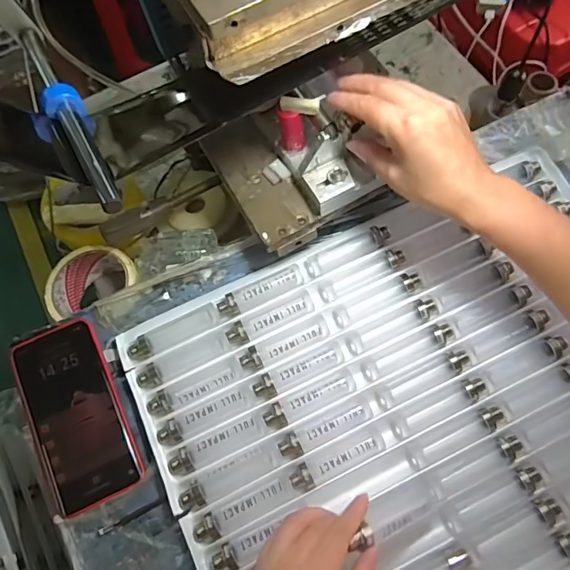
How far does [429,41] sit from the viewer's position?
0.637 meters

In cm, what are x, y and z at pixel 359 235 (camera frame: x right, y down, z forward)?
(7.2, -4.6, 44.5)

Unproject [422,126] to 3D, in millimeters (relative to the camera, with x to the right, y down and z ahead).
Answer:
(92, -105, 310)

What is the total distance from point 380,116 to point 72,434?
1.186 ft

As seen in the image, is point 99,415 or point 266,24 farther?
point 99,415

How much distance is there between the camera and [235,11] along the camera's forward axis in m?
0.267

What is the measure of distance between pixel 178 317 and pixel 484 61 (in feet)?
2.481

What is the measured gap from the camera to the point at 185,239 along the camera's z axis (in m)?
0.481

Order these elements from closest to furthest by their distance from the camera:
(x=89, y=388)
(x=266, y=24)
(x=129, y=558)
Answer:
(x=266, y=24)
(x=129, y=558)
(x=89, y=388)

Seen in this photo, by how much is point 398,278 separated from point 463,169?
0.133 metres

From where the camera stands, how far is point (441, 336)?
401 millimetres

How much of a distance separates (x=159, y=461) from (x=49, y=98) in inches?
11.42

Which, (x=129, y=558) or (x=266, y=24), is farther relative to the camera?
(x=129, y=558)

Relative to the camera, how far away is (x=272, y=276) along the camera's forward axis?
17.05 inches

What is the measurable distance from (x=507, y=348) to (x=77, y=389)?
0.386 meters

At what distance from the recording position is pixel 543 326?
40.2 centimetres

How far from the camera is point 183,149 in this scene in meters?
0.562

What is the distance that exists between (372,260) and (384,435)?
0.161 metres

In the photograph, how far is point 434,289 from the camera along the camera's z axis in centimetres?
41.9

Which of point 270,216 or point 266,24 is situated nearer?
point 266,24

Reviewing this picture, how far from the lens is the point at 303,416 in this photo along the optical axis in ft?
1.273

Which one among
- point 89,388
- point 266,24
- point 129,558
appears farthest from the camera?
point 89,388

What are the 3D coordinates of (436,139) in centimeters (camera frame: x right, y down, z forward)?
(10.3, -9.7, 31.3)
